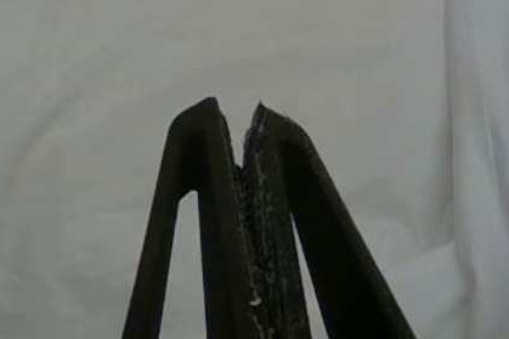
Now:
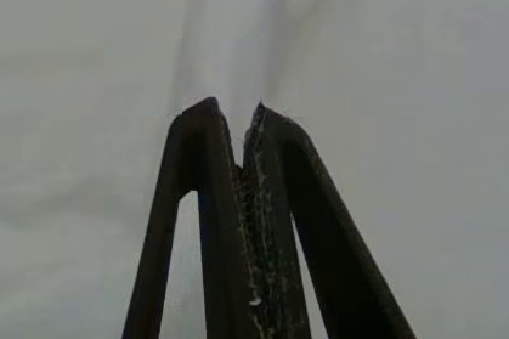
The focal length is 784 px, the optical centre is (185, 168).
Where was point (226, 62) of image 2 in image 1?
[500, 63]
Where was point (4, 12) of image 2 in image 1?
[255, 14]
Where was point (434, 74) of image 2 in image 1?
out of view
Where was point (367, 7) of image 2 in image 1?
out of view
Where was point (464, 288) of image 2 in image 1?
out of view
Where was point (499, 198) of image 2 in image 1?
out of view
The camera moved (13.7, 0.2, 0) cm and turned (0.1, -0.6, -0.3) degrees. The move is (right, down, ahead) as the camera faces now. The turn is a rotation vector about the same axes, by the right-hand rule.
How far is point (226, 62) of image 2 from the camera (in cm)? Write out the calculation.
Same point in image 1: (500, 63)
Lens distortion: small
Without the rotation = (500, 63) rotated by (-0.1, 0.6, 0.3) degrees = (510, 66)
Parallax in x = 510 - 226 = 284 px
Pixels from centre = 510 - 185 = 325 px
Depth = (focal length * move right - pixels from centre * move ahead) / parallax = (784 * 13.7 - 325 * 0) / 284 = (10740.8 - 0) / 284 = 10740.8 / 284 = 37.8 cm
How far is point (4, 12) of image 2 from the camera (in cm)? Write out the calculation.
Same point in image 1: (255, 14)
Lens distortion: small
Without the rotation = (255, 14) rotated by (-0.1, 0.6, 0.3) degrees = (264, 16)
Parallax in x = 264 - 4 = 260 px
Pixels from centre = 264 - 185 = 79 px
Depth = (focal length * move right - pixels from centre * move ahead) / parallax = (784 * 13.7 - 79 * 0) / 260 = (10740.8 - 0) / 260 = 10740.8 / 260 = 41.3 cm
